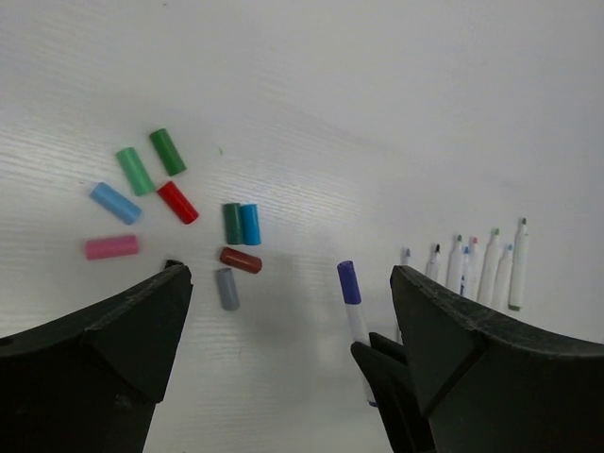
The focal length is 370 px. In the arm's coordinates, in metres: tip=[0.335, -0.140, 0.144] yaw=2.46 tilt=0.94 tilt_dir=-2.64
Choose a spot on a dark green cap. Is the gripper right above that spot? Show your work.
Dark green cap: at (166, 150)
Going straight down, the gripper lands at: (212, 247)
Error right in the image ≈ -0.032 m
Error up in the image ≈ 0.066 m
Image right, in the arm's axes = (cos(yaw), sin(yaw)) = (cos(2.46), sin(2.46)) = (-0.777, 0.630)
Image up, in the arm's axes = (-sin(yaw), cos(yaw)) = (-0.630, -0.777)
Move = error right × image right + error up × image up = -0.032 × (-0.777, 0.630) + 0.066 × (-0.630, -0.777) = (-0.017, -0.071) m
Target = tip + move = (0.335, -0.140) + (-0.017, -0.071) = (0.318, -0.211) m
Distance to move = √((-0.017)² + (-0.071)²) = 0.073 m
Lined up (within 0.02 m)? 0.073 ≥ 0.02, so no
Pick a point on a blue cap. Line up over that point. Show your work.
Blue cap: at (349, 283)
Going straight down, the gripper lands at: (212, 247)
Error right in the image ≈ 0.087 m
Error up in the image ≈ -0.026 m
Image right, in the arm's axes = (cos(yaw), sin(yaw)) = (cos(2.46), sin(2.46)) = (-0.777, 0.630)
Image up, in the arm's axes = (-sin(yaw), cos(yaw)) = (-0.630, -0.777)
Move = error right × image right + error up × image up = 0.087 × (-0.777, 0.630) + (-0.026) × (-0.630, -0.777) = (-0.051, 0.075) m
Target = tip + move = (0.335, -0.140) + (-0.051, 0.075) = (0.284, -0.065) m
Distance to move = √((-0.051)² + 0.075²) = 0.091 m
Lined up already (within 0.02 m)? 0.091 ≥ 0.02, so no
